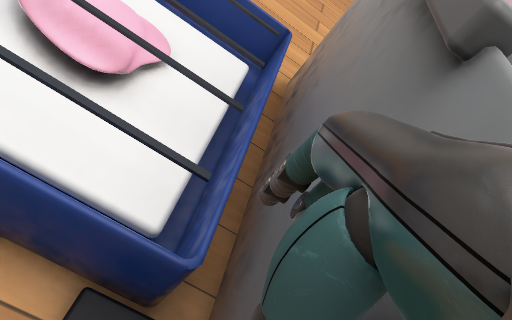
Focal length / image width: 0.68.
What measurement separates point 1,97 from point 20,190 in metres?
0.163

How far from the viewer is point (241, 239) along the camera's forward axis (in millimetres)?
473

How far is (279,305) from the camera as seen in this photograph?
0.318 ft

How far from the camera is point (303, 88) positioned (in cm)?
66.1

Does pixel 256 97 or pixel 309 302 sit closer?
pixel 309 302

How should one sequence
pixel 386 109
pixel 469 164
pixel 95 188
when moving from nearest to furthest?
pixel 469 164 < pixel 386 109 < pixel 95 188

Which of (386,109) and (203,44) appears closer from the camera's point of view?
(386,109)

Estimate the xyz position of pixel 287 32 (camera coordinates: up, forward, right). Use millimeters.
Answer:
(272, 752, 67)

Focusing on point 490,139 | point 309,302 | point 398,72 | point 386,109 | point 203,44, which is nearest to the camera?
point 309,302

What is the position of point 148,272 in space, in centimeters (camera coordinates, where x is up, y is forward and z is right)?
(-10.5, 32.9, -10.1)

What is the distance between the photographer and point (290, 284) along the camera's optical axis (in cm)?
9.3

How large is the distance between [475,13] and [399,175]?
0.704ft

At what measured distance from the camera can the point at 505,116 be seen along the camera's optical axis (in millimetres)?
186

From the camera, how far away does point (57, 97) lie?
0.428 m

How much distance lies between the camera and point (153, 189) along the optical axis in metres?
0.423

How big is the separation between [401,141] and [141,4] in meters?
0.664

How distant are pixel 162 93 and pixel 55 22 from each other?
15.9 cm

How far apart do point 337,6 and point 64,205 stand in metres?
1.488

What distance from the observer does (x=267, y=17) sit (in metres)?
0.743

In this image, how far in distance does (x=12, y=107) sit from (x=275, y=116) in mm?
478

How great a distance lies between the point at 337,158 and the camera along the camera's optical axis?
0.110 m

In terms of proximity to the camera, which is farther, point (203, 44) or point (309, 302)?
point (203, 44)

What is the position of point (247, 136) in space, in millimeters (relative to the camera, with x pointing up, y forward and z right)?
(31, 466, -11)
